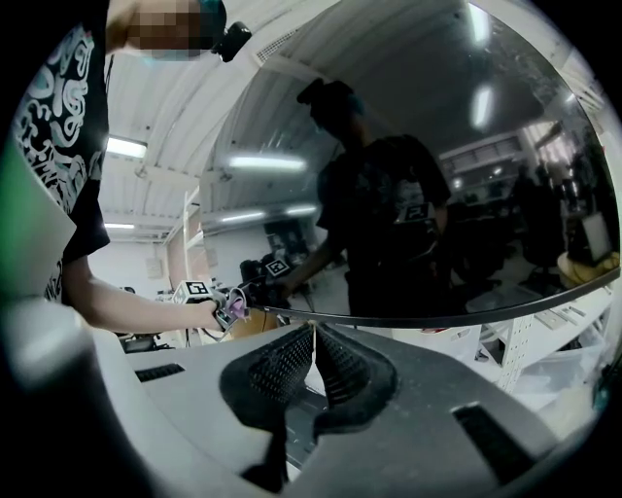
From the camera's point of view, which is nearer: the spot at <198, 161> or the spot at <250, 169>?
1. the spot at <250, 169>
2. the spot at <198, 161>
Answer: 1
From this vantage point, how far off is the spot at <258, 186>?
1. 214.9 cm
2. 31.1 cm
3. 112.8 cm
4. 59.2 cm
Answer: 2
Now determine: the spot at <400, 133> or the spot at <324, 197>, which is farther from the camera?
1. the spot at <400, 133>
2. the spot at <324, 197>
Answer: 2
